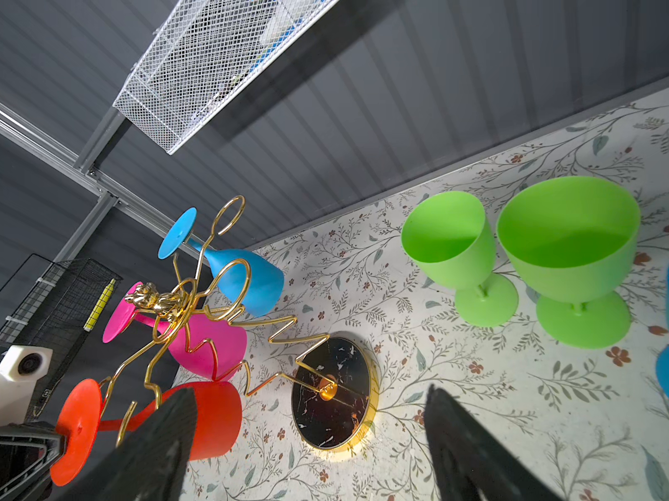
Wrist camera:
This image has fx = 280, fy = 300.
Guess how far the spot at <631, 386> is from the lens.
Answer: 286 millimeters.
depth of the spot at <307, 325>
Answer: 568 millimeters.
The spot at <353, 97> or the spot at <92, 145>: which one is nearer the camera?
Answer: The spot at <353, 97>.
